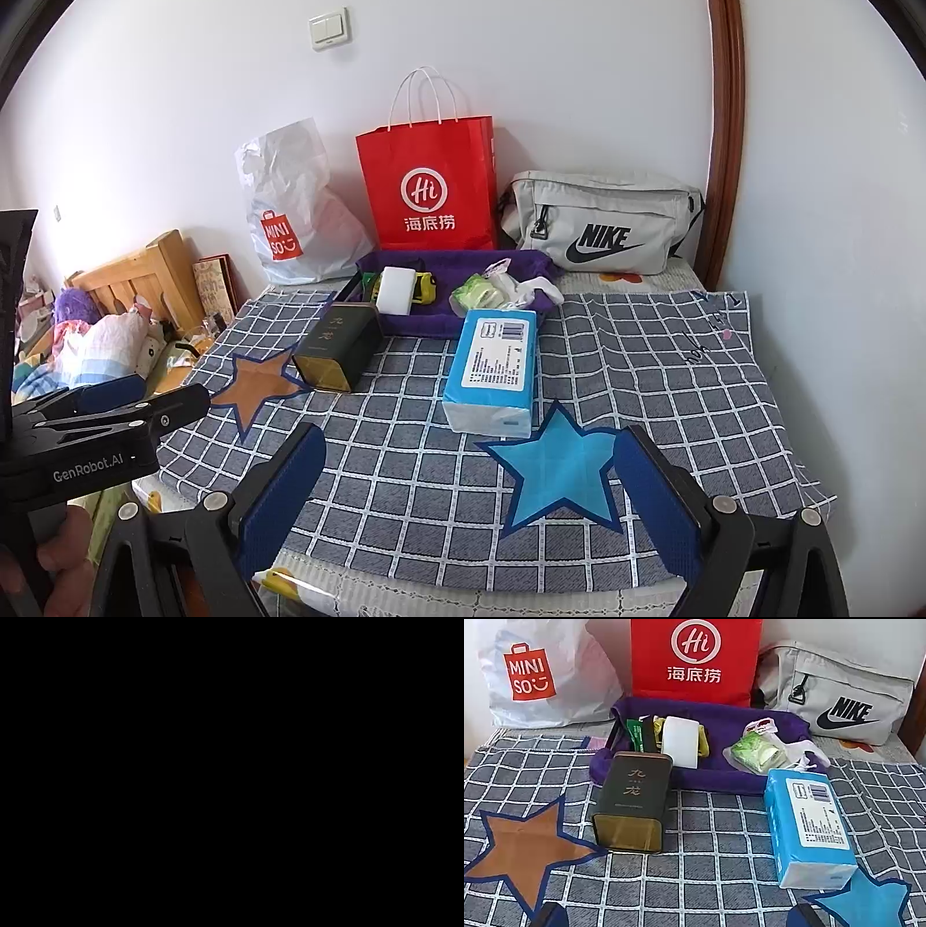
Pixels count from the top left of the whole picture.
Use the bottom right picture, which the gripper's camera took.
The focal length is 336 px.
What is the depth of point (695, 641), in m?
0.525
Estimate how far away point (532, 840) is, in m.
0.401
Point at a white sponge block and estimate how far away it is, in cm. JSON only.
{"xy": [681, 742], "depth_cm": 47.9}
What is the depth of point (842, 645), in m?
0.623
